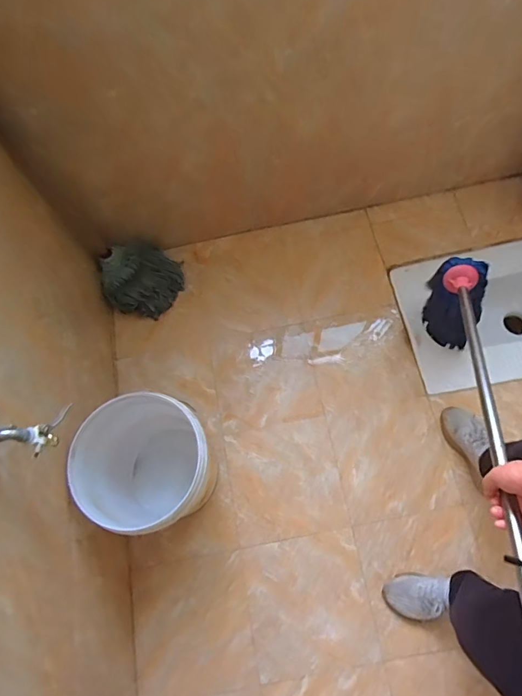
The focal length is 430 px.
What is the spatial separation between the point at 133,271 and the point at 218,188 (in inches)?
13.44

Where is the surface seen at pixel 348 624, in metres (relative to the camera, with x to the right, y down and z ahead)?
(0.210, 0.662, 1.023)

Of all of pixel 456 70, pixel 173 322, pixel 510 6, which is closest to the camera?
pixel 510 6

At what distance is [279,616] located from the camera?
40.69 inches

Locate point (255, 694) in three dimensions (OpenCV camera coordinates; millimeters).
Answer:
(-12, 791, 977)

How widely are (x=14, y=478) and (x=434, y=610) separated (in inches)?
35.96

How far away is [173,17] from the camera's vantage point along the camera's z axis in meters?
0.82

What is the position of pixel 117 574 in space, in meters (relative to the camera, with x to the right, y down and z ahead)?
(-0.340, 0.536, 1.013)

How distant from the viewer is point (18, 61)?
850mm

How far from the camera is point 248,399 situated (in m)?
1.24

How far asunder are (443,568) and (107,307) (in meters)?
1.15

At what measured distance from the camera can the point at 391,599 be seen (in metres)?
1.02

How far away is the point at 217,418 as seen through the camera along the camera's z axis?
1215 millimetres

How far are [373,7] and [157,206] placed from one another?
675 mm

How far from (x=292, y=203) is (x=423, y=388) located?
2.282 feet

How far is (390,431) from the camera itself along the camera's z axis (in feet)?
3.85

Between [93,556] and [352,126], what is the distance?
4.161 feet

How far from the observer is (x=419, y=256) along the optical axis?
1.37m

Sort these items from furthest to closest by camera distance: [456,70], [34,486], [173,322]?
[173,322] > [456,70] > [34,486]

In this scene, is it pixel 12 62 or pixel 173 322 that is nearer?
pixel 12 62

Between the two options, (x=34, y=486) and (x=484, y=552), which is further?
(x=484, y=552)

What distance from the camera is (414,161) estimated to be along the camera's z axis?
1.30m

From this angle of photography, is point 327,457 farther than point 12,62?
Yes
